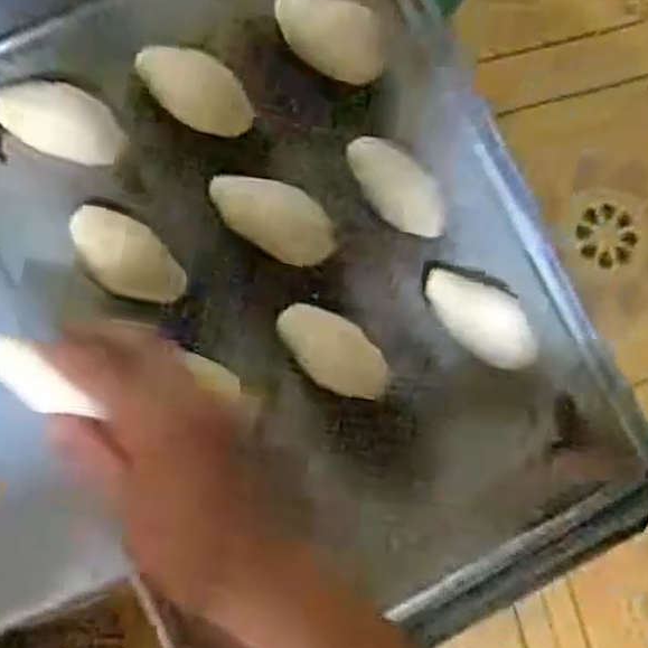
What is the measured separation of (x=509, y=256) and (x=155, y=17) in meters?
0.281

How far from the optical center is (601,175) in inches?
63.34

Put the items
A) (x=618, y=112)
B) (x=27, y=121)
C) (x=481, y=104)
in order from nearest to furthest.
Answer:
(x=27, y=121), (x=481, y=104), (x=618, y=112)

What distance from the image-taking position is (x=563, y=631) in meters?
1.400

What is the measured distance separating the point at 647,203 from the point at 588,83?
0.782ft

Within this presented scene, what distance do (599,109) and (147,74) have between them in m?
1.222

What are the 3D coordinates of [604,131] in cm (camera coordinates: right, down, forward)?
(50.5, -34.7, 159.1)

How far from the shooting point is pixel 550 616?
1402 mm

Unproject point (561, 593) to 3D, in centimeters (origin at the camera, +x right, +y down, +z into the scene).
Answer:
(37.7, 43.0, 140.7)

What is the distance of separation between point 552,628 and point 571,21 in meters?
1.045

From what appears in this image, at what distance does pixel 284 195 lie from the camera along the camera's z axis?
0.552m

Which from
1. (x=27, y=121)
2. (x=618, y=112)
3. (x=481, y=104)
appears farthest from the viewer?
(x=618, y=112)

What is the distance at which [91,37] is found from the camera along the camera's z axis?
0.549 meters

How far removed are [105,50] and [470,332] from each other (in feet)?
0.976

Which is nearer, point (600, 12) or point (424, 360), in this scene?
point (424, 360)

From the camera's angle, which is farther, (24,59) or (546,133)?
(546,133)

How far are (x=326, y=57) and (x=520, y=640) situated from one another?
1.105 metres

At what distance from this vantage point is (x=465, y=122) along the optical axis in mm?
606

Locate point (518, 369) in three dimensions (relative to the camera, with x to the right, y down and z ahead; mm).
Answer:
(127, 30, 576)

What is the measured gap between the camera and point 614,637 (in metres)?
1.402

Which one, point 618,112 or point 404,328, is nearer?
point 404,328

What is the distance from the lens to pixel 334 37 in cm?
57.8

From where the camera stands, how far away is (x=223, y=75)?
0.562 m
